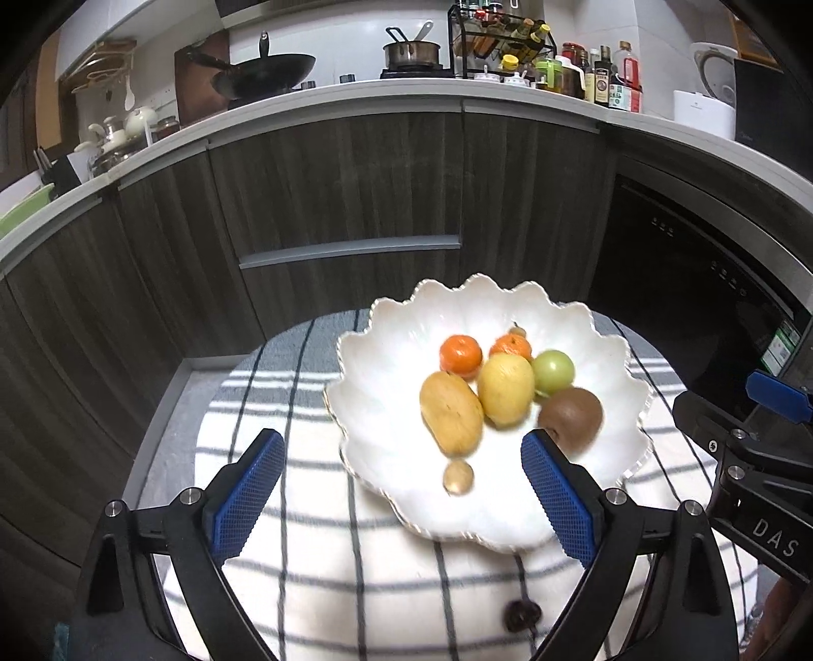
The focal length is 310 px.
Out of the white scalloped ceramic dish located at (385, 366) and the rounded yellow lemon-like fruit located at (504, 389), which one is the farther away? white scalloped ceramic dish
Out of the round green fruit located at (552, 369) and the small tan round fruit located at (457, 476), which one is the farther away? round green fruit
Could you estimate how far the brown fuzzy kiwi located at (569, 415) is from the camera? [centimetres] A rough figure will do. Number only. 22
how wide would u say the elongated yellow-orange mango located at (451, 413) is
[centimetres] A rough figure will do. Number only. 5
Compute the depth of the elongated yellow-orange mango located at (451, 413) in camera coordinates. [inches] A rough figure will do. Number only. 10
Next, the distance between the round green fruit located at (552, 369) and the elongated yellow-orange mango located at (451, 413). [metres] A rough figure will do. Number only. 0.10
